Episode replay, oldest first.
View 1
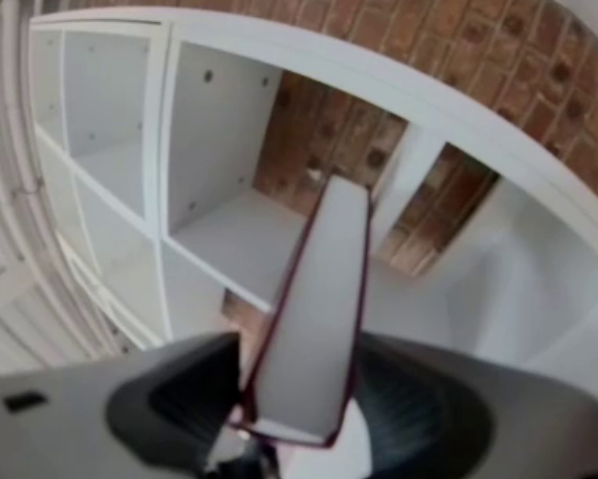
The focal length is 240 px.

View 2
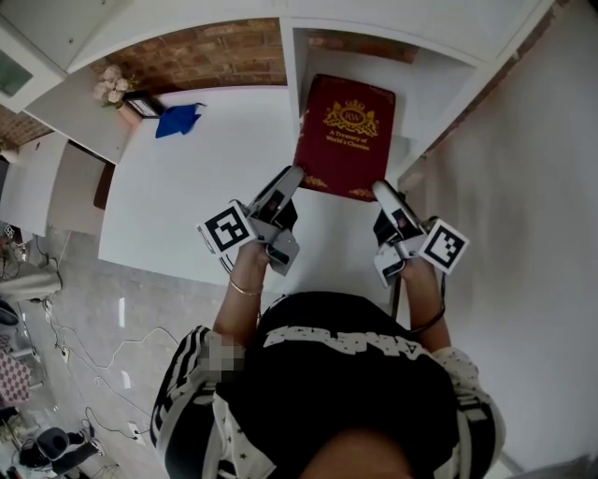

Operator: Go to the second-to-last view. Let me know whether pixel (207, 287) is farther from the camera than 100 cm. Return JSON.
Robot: {"estimate": false}
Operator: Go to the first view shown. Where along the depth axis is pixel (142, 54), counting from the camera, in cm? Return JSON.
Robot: {"estimate_cm": 35.4}
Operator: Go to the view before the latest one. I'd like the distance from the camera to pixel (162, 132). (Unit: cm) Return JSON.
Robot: {"estimate_cm": 21.6}
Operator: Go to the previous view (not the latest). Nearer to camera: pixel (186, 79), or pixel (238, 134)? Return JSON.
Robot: {"estimate": "pixel (186, 79)"}
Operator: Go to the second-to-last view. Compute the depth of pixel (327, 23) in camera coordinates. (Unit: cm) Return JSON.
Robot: {"estimate_cm": 33.0}
